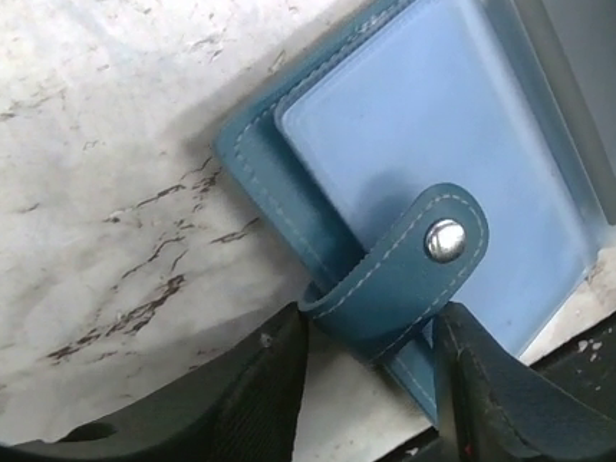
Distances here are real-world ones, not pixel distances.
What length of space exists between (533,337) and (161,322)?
102mm

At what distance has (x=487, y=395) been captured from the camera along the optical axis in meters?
0.084

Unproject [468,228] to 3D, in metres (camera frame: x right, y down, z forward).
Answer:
(0.036, 0.000, 0.134)

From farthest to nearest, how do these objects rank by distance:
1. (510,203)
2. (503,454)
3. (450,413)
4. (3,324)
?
(510,203) → (3,324) → (450,413) → (503,454)

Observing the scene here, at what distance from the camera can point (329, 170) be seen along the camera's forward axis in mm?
134

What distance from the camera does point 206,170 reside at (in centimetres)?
13.9

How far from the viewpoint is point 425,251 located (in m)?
0.131

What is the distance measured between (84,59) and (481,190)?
0.093 metres

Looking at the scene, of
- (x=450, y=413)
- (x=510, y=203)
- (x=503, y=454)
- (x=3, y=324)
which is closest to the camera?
(x=503, y=454)

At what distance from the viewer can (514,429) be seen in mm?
70

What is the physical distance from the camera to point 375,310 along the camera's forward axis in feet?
0.436

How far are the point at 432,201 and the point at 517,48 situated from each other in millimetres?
51

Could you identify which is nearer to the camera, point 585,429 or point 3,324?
point 585,429

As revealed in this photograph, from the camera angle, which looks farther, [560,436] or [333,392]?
[333,392]

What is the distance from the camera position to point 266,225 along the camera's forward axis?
14.7cm

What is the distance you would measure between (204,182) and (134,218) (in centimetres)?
1.6

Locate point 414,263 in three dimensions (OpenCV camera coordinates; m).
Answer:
(0.023, 0.007, 0.131)

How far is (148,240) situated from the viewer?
0.138 meters

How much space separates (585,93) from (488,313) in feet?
0.210

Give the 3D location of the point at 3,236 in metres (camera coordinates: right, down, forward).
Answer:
(-0.057, 0.001, 0.128)

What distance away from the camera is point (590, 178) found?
166 millimetres

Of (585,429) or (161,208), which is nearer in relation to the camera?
(585,429)

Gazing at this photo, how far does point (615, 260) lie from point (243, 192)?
127mm
